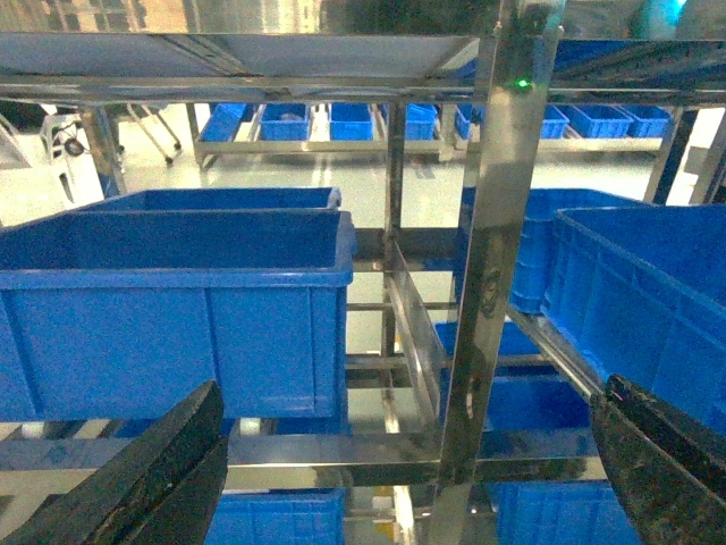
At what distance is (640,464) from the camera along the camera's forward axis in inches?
3.39

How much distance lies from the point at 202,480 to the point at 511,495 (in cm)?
75.9

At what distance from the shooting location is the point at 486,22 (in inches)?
10.19

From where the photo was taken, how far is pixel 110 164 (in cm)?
99.8

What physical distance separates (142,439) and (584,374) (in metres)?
0.627

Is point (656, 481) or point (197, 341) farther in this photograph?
point (197, 341)

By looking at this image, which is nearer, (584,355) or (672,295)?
(672,295)

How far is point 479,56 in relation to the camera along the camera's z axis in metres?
0.293

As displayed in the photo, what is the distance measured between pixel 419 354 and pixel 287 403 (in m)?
0.259

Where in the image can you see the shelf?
(499, 251)

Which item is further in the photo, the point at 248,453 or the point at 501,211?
the point at 248,453

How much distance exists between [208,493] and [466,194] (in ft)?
0.934

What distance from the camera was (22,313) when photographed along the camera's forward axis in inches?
17.34

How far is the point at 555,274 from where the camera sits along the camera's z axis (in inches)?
26.94

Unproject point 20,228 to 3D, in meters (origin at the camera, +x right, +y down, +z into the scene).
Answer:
(-0.494, -0.078, 0.637)

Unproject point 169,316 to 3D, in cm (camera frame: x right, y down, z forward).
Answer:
(-19.8, 3.1, 44.3)

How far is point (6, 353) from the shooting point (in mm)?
457

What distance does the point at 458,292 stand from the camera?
372mm
